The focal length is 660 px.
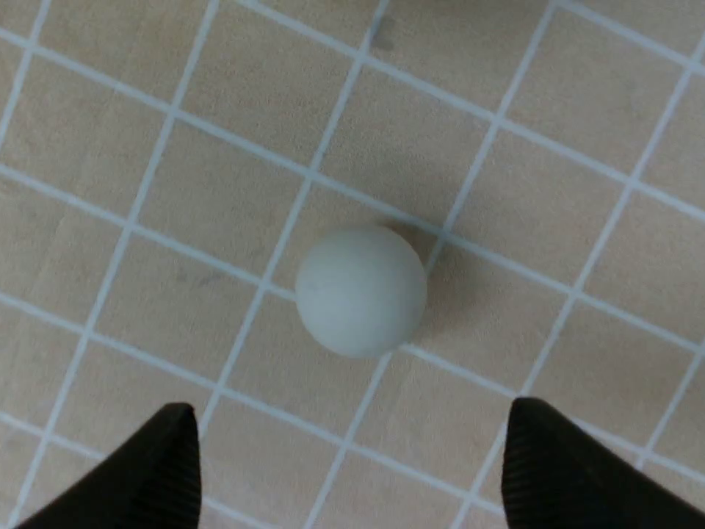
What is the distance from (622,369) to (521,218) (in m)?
0.063

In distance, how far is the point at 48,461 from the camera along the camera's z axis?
229 mm

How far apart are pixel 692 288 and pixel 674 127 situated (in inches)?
2.09

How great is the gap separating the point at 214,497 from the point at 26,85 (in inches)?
5.94

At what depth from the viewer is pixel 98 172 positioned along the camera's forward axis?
8.45 inches

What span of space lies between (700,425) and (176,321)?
0.597 feet

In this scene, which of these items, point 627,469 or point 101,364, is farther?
point 101,364

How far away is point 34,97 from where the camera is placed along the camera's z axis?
0.210 meters

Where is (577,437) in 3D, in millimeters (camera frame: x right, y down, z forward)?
(33, 25, 98)

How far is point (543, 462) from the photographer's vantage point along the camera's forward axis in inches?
3.87

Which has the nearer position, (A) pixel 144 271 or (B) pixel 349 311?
(B) pixel 349 311

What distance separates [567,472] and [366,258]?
0.341 ft

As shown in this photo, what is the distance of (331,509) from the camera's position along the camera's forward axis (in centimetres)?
23.4

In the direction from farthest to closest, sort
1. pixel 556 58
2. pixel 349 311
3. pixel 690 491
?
pixel 690 491 → pixel 556 58 → pixel 349 311

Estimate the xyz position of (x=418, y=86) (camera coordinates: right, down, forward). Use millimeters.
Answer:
(21, -56, 213)

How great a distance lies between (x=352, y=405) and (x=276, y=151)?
90 mm

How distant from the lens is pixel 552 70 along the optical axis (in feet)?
0.700

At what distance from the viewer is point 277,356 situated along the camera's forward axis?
22.6 cm

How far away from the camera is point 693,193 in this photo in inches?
8.68

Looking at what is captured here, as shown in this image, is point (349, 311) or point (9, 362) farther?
point (9, 362)

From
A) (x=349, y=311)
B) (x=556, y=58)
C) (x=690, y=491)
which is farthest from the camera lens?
(x=690, y=491)

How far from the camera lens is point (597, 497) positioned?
83 millimetres

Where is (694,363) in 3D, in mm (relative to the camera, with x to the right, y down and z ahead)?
(115, 33, 229)
